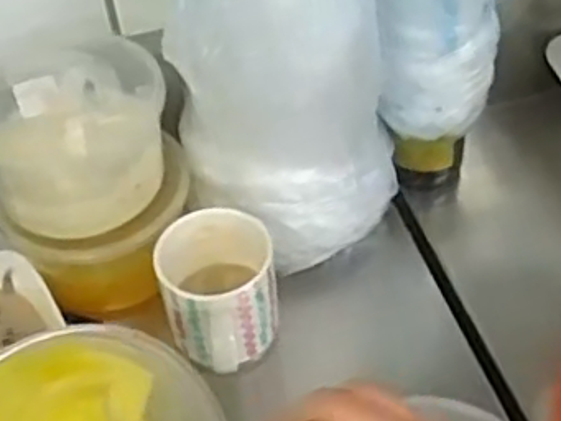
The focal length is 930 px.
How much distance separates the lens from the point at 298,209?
0.68 metres

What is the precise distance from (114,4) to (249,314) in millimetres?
271

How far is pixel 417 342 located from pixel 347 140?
0.25 meters

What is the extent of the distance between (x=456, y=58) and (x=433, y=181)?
0.498 ft

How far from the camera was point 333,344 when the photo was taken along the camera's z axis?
0.79m

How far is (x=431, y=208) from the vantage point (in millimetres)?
846

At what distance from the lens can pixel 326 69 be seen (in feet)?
2.03

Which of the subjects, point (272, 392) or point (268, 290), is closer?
point (268, 290)

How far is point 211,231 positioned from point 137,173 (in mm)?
68

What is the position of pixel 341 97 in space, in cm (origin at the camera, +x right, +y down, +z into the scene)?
(4.2, -7.7, 63.7)

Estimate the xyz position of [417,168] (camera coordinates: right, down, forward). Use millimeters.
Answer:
(114, -35, 780)

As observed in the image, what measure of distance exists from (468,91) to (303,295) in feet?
0.69

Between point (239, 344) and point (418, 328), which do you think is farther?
point (418, 328)

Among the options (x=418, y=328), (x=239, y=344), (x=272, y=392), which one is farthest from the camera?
(x=418, y=328)

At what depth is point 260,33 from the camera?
23.17 inches

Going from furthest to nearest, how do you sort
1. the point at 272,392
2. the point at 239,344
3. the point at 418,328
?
1. the point at 418,328
2. the point at 272,392
3. the point at 239,344

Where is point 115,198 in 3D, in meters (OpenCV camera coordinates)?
(-0.116, -0.009, 0.660)

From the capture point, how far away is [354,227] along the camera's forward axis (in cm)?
71.8

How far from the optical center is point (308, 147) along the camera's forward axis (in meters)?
0.65

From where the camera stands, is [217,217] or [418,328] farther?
[418,328]

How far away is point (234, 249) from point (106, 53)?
0.566 ft

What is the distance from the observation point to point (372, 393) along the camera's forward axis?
15.45 inches

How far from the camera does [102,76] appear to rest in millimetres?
691
